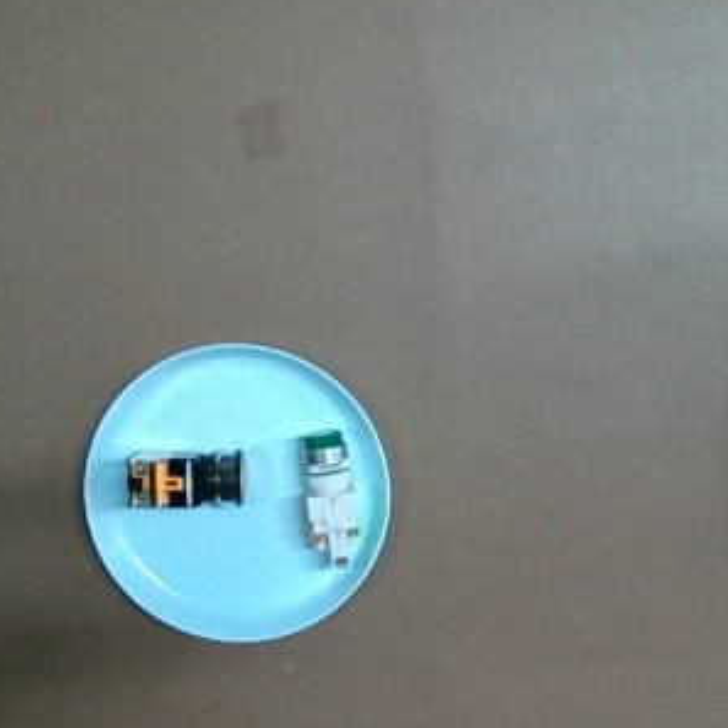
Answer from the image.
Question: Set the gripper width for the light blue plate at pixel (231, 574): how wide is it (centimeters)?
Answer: 18.6 centimeters or so.

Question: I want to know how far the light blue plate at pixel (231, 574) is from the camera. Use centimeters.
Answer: Roughly 60.0 centimeters.

